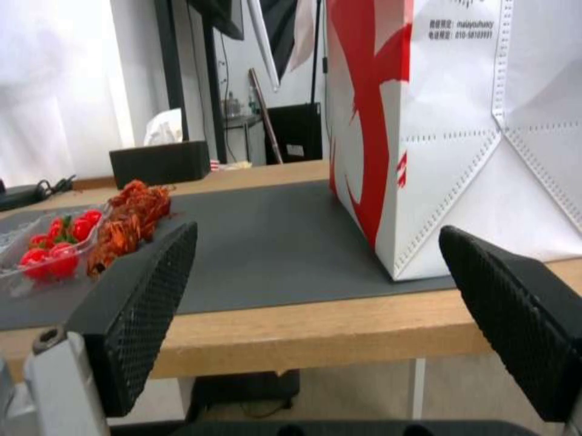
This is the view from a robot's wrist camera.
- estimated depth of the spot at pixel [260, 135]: 258.6 centimetres
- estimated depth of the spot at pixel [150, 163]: 76.3 centimetres
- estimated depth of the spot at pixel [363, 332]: 21.7 centimetres
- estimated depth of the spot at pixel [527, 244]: 26.1 centimetres
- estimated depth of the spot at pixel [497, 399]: 114.0 centimetres
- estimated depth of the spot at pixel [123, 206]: 47.5 centimetres
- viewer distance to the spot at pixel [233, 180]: 73.5 centimetres
